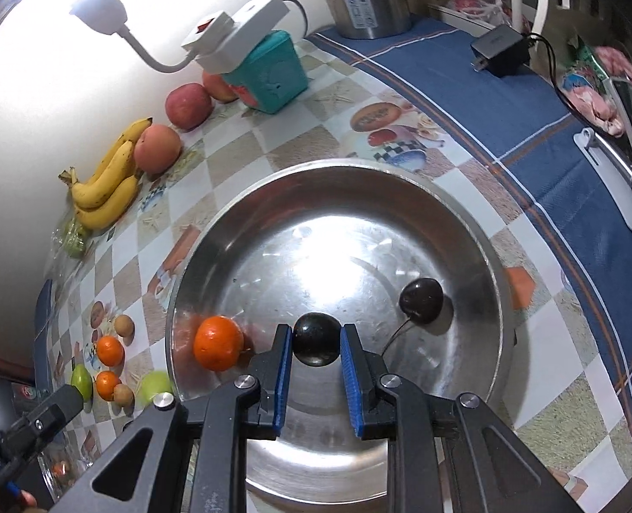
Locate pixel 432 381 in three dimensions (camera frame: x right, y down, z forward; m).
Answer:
(0.072, 0.076, 0.137)

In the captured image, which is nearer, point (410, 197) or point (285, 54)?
point (410, 197)

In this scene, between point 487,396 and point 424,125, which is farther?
point 424,125

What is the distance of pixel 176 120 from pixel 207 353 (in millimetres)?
336

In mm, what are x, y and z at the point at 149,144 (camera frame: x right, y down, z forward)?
(-222, -153, 279)

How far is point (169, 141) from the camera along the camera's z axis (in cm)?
29.4

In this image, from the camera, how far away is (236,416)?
62 millimetres

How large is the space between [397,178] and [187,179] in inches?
9.87

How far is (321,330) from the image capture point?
4.67 inches

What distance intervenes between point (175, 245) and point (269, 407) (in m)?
0.236

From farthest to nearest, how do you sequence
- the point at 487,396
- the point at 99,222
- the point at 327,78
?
the point at 99,222 > the point at 327,78 > the point at 487,396

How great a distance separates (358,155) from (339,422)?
0.207 metres

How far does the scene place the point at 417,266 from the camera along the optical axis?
0.165 m

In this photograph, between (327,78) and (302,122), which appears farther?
(327,78)

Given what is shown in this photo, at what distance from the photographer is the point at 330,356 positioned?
11.9 centimetres

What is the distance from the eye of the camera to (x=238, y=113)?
30.8 cm

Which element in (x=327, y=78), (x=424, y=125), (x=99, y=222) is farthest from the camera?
(x=99, y=222)

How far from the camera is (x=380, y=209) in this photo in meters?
0.180

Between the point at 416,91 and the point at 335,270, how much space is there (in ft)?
0.679

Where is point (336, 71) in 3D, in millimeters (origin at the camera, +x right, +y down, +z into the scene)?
(26, -236, 276)

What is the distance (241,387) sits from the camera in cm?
7.5

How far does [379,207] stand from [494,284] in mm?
94

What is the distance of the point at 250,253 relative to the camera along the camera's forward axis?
21.2cm
